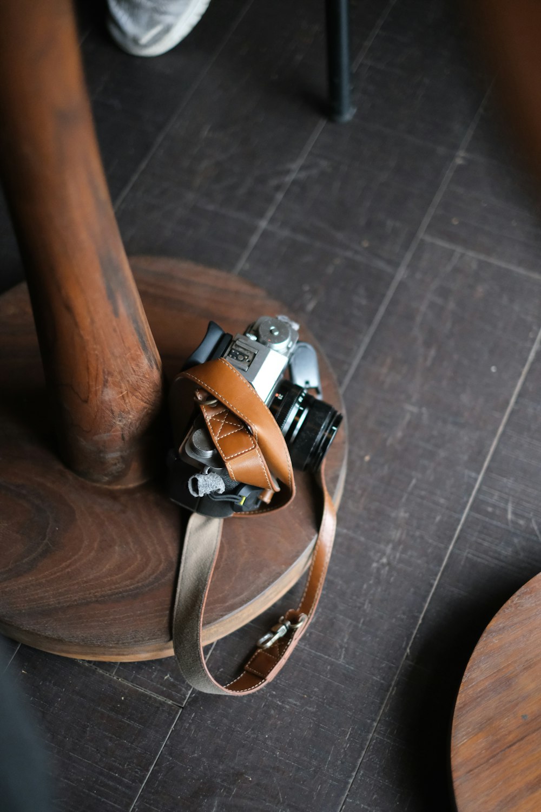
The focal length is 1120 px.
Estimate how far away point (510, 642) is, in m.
0.670
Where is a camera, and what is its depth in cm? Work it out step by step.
Location: (283, 400)
Edge pixels: (199, 512), (297, 326)
Span in the image = √((297 - 199)² + (512 - 326)²) = 210 px
Real span ≈ 12.1 cm
Distance from the camera = focal length × real span / span in the image = 1120 × 12.1 / 210 = 64.5 cm
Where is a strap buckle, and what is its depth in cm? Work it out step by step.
Location: (279, 631)
Edge pixels: (257, 646), (305, 615)
Span in the image = √((305 - 257)² + (646 - 615)²) = 57 px
Real span ≈ 3.6 cm
Distance from the camera = focal length × real span / span in the image = 1120 × 3.6 / 57 = 70.7 cm
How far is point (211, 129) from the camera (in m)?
0.942
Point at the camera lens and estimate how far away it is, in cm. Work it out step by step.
Location: (304, 424)
Edge pixels: (284, 379), (320, 464)
Span in the image = √((320 - 284)² + (464 - 379)²) = 92 px
Real span ≈ 5.4 cm
Distance from the camera = focal length × real span / span in the image = 1120 × 5.4 / 92 = 65.7 cm
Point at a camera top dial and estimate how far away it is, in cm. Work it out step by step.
Location: (275, 333)
Edge pixels: (248, 327), (297, 338)
Span in the image = √((297 - 248)² + (338 - 327)²) = 50 px
Real span ≈ 2.9 cm
Distance from the camera = focal length × real span / span in the image = 1120 × 2.9 / 50 = 65.0 cm
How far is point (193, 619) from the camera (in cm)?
64.4
